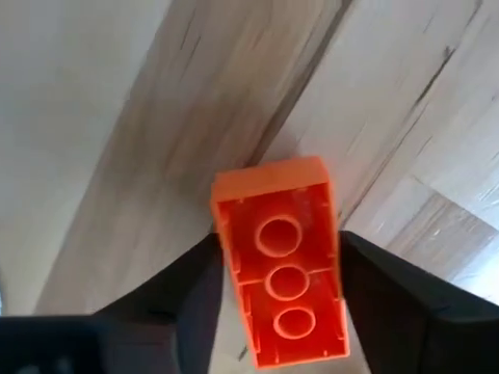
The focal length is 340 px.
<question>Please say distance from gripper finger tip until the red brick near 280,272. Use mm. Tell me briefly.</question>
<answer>The red brick near 280,272 sits 11 mm from the gripper's fingertips.</answer>
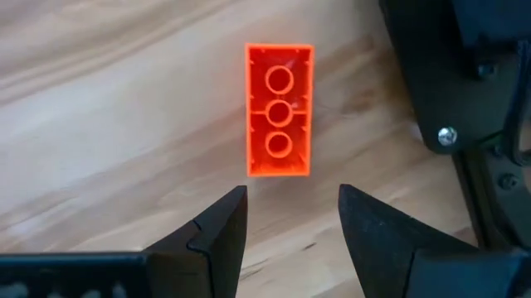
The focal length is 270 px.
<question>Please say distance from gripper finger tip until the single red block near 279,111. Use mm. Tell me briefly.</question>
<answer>The single red block near 279,111 sits 46 mm from the gripper's fingertips.</answer>
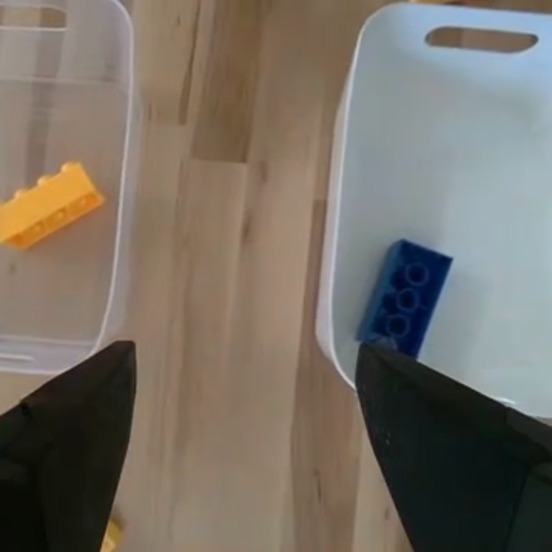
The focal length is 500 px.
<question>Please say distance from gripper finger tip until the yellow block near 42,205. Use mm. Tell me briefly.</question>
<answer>The yellow block near 42,205 sits 223 mm from the gripper's fingertips.</answer>
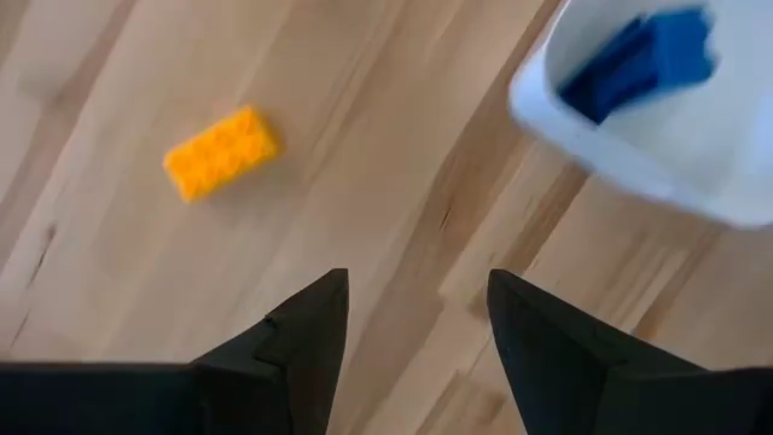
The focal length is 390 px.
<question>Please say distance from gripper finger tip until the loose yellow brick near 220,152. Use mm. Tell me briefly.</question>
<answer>The loose yellow brick near 220,152 sits 185 mm from the gripper's fingertips.</answer>
